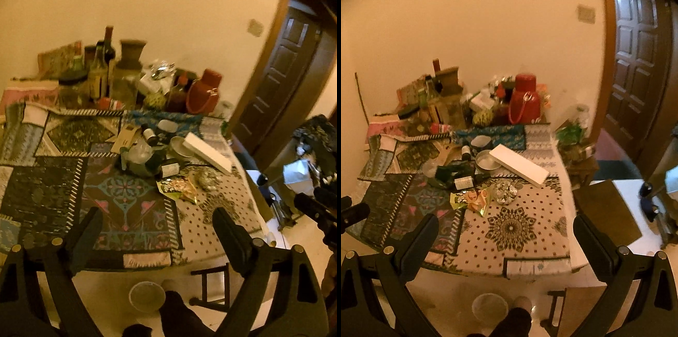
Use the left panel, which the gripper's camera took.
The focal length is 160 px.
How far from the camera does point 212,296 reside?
759mm

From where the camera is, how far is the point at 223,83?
751 millimetres

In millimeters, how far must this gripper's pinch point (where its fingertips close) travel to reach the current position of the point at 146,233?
172

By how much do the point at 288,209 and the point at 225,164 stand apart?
1392 mm

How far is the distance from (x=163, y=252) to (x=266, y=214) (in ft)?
2.311

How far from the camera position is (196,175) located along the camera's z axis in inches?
15.42

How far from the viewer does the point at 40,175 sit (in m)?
0.275

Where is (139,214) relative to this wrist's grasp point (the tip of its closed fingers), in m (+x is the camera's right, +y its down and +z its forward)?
(-0.046, 0.056, 0.165)

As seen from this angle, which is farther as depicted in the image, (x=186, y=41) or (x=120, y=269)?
(x=186, y=41)

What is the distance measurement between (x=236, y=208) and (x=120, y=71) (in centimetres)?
48.7

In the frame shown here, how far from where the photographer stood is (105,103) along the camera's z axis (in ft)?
1.358

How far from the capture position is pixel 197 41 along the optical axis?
54.9cm

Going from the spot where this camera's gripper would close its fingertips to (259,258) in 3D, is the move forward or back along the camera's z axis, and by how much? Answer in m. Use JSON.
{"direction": "back", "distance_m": 0.071}

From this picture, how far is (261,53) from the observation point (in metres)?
0.596

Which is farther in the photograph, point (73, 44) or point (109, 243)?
point (73, 44)

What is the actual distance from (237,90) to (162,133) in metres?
0.676

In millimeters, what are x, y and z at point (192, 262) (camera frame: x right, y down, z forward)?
(49, 179, 264)

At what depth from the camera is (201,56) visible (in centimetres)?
61.5

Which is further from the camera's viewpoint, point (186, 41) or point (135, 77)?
point (186, 41)

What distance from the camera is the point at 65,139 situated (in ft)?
1.177

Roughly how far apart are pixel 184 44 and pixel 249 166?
56.55 inches

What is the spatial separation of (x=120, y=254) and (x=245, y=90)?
100.3cm

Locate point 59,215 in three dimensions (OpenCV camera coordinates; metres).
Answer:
(-0.208, 0.092, 0.243)

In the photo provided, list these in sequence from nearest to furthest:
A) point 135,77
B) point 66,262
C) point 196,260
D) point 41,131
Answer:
point 66,262 < point 196,260 < point 41,131 < point 135,77

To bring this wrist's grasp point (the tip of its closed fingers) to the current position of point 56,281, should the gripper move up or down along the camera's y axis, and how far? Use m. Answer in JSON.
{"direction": "down", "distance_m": 0.017}

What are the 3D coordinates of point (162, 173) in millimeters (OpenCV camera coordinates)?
(-13, 10, 335)

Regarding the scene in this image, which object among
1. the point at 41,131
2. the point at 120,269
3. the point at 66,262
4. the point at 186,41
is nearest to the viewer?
the point at 66,262
